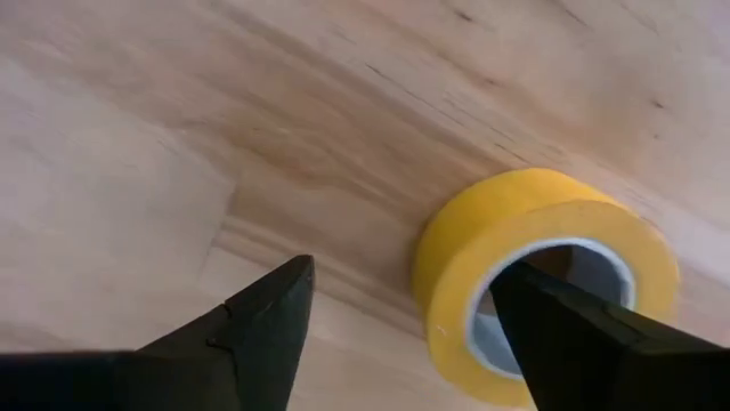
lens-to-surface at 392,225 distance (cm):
10.6
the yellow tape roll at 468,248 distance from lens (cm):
8.2
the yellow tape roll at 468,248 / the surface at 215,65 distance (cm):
7.4
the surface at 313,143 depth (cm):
9.7
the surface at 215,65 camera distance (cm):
8.9
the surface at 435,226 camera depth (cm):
10.1
